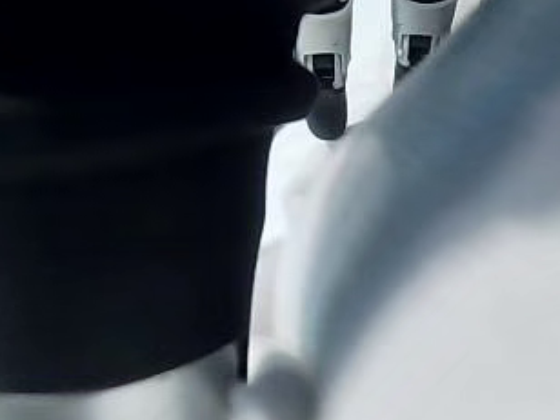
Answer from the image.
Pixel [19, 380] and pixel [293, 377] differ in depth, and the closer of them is pixel [19, 380].
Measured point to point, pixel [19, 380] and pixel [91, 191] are 3.1 cm apart.
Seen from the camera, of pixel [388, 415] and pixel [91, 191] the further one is pixel [388, 415].
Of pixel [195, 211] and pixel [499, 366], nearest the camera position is pixel [195, 211].
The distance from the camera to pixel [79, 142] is 6.5 cm.
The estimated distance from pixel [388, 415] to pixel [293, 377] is 2.1 cm.
